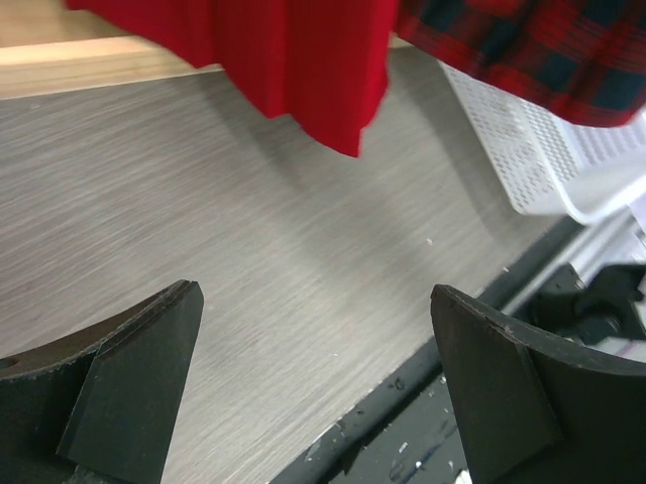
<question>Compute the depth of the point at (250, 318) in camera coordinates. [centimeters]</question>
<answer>40.7 centimeters.</answer>
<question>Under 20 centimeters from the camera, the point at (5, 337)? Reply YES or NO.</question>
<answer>NO.</answer>
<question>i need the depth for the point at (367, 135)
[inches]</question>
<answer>20.2 inches.</answer>
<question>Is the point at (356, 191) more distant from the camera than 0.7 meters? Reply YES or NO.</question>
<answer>NO.</answer>
